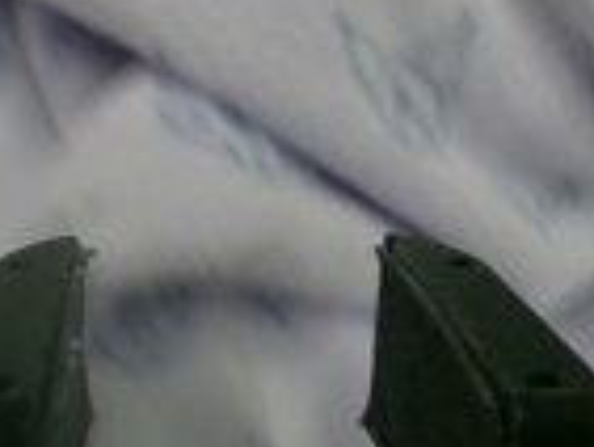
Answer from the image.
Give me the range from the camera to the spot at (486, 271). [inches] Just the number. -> 3.7
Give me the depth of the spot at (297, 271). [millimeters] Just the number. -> 131
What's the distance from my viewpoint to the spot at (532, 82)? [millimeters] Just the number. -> 170
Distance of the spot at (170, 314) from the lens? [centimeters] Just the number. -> 11.8
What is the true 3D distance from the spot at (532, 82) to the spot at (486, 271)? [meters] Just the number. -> 0.083
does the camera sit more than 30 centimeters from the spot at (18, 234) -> No
